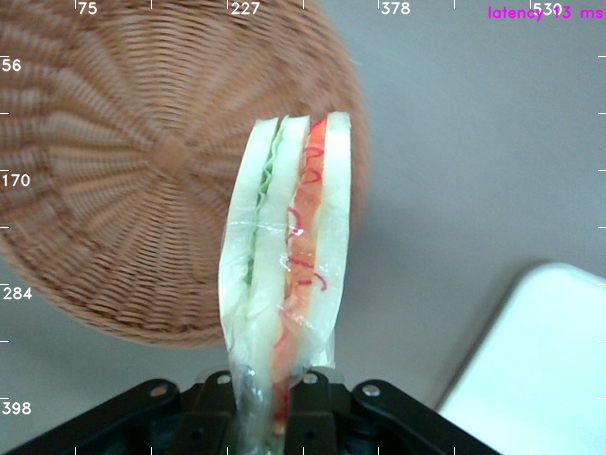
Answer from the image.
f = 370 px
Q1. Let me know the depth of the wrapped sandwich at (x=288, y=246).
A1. The camera is 14.7 cm from the wrapped sandwich at (x=288, y=246).

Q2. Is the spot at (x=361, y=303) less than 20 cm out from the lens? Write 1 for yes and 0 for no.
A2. 0

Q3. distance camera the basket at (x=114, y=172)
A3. The basket at (x=114, y=172) sits about 29.9 cm away.

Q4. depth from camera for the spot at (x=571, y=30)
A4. 27.3 cm or so.

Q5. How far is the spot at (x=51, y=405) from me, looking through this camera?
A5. Around 38.2 cm.

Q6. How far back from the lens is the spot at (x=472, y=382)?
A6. I'd estimate 35.6 cm.

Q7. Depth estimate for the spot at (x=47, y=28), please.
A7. Maybe 25.7 cm.

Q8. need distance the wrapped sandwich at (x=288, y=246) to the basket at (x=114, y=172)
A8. They're about 22.0 cm apart.

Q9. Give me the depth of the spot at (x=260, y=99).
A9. It's 27.8 cm away.

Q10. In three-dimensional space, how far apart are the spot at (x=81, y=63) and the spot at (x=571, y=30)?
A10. Estimated: 36.8 cm.

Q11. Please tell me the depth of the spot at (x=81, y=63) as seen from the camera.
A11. The camera is 27.7 cm from the spot at (x=81, y=63).

